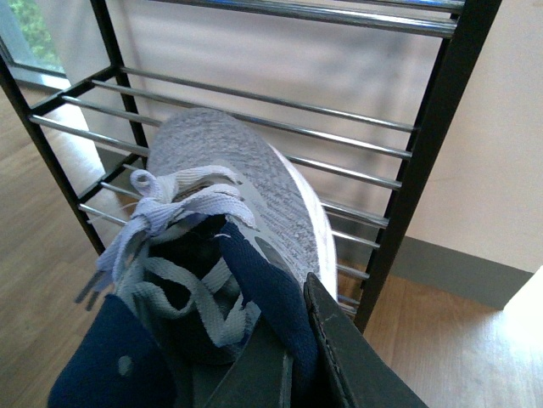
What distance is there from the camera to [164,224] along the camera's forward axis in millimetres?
119

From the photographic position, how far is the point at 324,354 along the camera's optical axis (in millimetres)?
68

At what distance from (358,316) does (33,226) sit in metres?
0.943

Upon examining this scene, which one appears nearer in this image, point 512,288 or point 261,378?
point 261,378

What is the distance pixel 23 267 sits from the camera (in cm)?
83.6

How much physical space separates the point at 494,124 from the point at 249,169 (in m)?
0.389

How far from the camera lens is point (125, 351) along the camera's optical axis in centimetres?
9.9

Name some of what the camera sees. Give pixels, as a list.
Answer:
- rack (441, 110)

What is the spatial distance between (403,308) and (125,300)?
645 mm

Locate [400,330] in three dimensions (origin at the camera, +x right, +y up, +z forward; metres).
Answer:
(0.236, -0.225, 0.619)

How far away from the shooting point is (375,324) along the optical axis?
62.5cm

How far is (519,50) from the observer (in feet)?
1.182

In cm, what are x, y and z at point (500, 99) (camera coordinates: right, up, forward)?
(27.0, 12.8, 39.6)

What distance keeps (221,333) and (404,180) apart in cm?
31.5

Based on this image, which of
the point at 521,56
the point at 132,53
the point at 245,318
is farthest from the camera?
the point at 132,53

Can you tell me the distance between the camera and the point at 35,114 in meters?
0.520

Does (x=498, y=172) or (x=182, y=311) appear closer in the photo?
(x=182, y=311)

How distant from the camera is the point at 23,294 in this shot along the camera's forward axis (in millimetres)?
761
